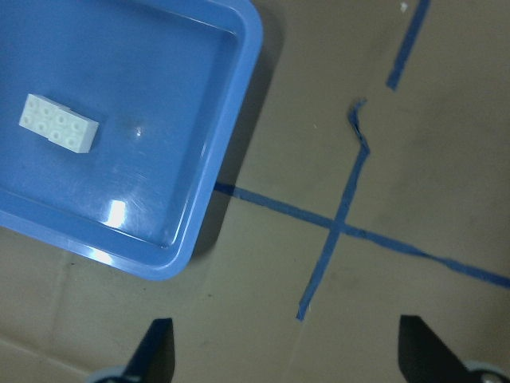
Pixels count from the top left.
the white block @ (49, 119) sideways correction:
Left: 20.7 cm.
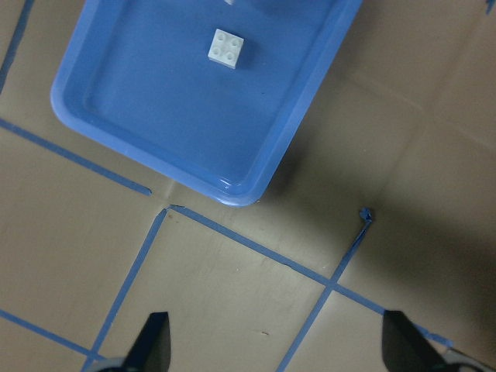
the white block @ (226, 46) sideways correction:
Left: 4.1 cm.
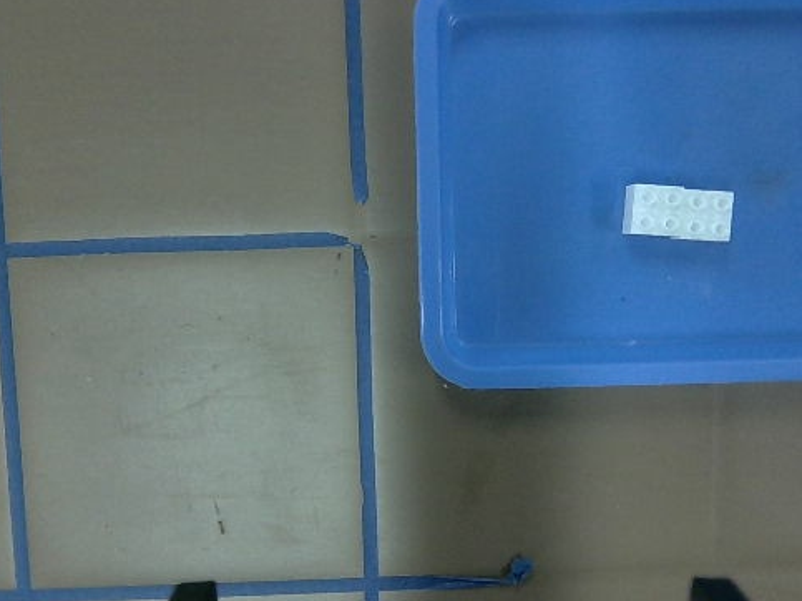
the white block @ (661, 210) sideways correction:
Right: 15.4 cm.
